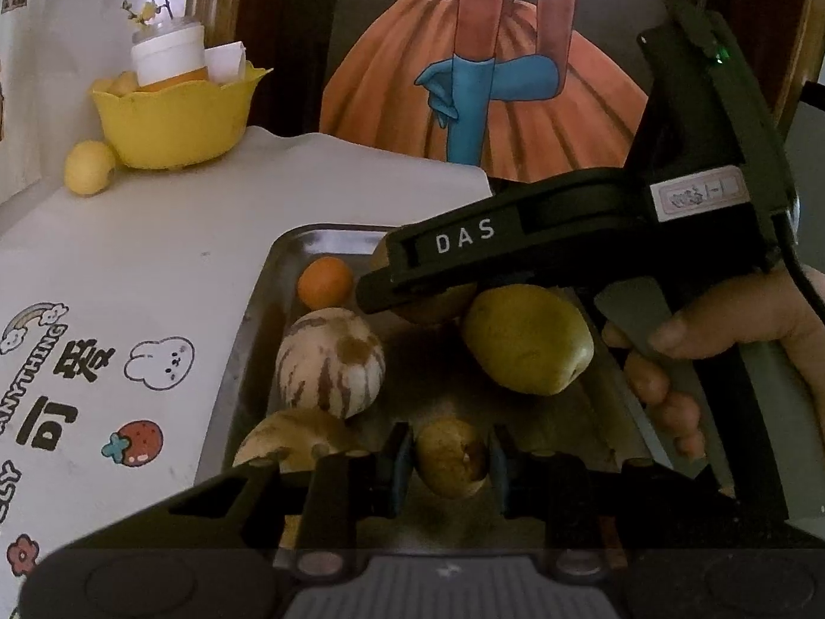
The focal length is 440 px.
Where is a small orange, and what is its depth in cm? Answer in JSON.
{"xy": [325, 284], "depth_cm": 24.1}
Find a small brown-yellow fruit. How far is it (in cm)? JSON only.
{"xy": [450, 451], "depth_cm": 13.2}
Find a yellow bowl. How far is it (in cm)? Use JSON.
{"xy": [179, 126], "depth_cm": 33.4}
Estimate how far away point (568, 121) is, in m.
0.746
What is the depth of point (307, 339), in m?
0.176
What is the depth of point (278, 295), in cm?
25.1
